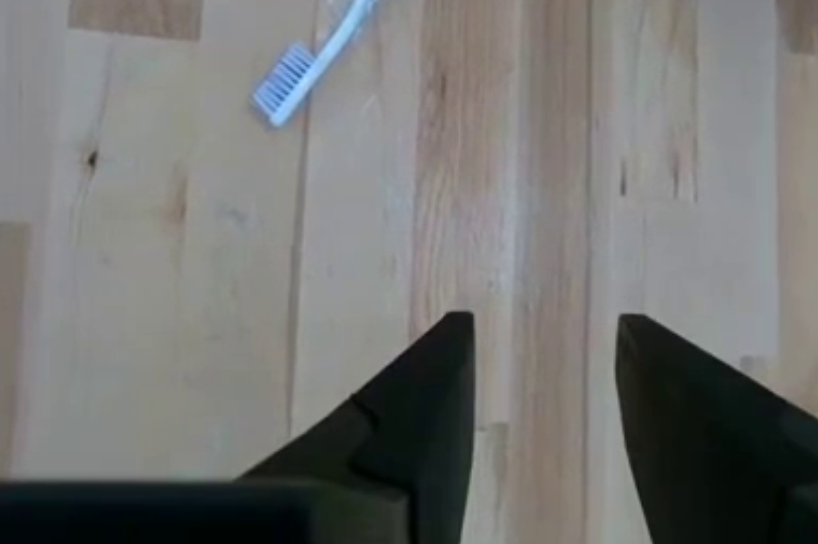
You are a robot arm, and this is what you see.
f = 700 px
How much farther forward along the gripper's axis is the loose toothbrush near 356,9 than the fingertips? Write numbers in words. eight inches
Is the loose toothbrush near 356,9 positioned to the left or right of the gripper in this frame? left
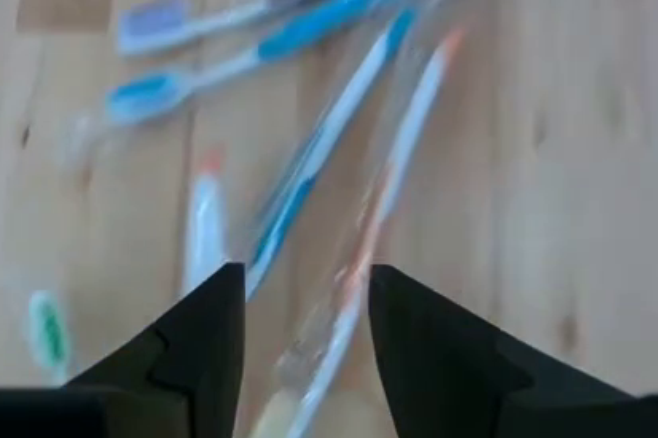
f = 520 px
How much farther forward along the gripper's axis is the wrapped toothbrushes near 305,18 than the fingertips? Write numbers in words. five inches
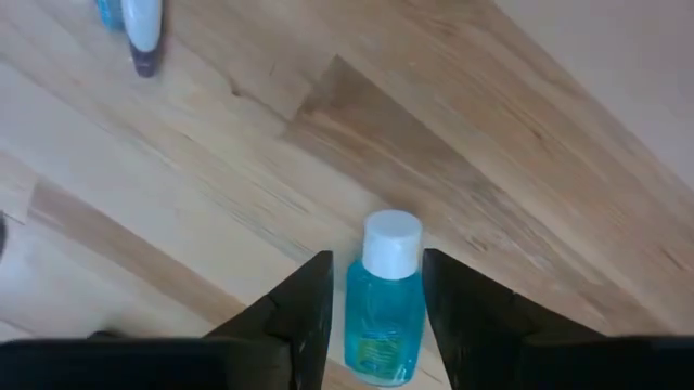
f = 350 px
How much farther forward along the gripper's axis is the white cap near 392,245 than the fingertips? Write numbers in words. one inch
